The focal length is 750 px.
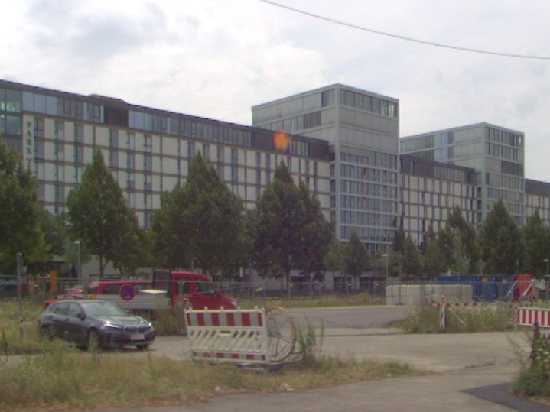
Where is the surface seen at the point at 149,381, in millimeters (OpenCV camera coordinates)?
(-1777, 2410, 10612)

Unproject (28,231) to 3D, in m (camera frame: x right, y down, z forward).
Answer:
(-18.28, 1.93, 57.35)

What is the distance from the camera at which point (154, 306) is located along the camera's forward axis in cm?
3029

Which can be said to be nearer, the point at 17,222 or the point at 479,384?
the point at 479,384

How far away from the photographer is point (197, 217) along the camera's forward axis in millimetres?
64498

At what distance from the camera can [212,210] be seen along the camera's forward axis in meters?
64.6

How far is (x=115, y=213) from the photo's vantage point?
59.6 meters

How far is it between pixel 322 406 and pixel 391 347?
40.6 feet

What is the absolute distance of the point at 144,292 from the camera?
3184cm

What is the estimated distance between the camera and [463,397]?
1009cm

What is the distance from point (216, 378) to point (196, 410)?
7.32 ft

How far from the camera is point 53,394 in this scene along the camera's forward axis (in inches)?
373

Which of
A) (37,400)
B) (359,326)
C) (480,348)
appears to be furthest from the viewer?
(359,326)

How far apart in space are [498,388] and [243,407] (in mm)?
4184

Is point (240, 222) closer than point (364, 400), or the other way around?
point (364, 400)

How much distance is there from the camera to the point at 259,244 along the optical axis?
72.2 meters

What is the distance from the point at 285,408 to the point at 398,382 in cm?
359

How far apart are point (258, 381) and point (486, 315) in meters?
23.1

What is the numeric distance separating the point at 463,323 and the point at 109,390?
23.4m

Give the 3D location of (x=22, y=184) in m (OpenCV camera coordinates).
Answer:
(-18.17, -1.37, 56.10)

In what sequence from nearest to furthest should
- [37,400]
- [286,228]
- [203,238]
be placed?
[37,400] < [203,238] < [286,228]

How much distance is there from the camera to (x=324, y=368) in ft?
43.7

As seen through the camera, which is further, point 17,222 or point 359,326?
point 17,222
